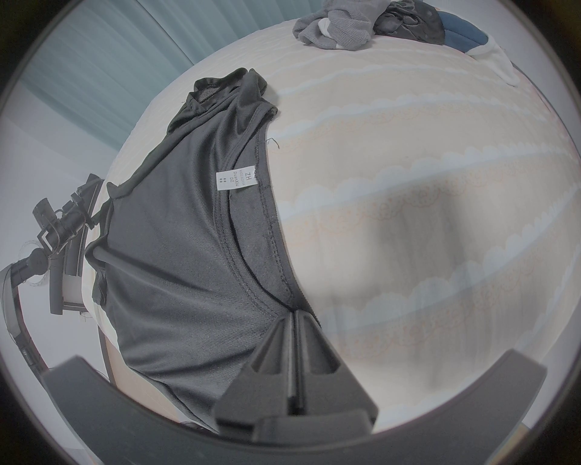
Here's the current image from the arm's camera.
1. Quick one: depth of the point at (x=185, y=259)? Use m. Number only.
0.120
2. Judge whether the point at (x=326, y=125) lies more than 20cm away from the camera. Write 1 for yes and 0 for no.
0
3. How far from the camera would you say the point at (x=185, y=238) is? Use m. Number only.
0.121
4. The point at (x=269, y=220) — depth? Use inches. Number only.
4.3
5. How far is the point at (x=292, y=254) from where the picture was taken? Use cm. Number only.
9.8
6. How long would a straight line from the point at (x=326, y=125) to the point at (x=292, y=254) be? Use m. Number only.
0.110
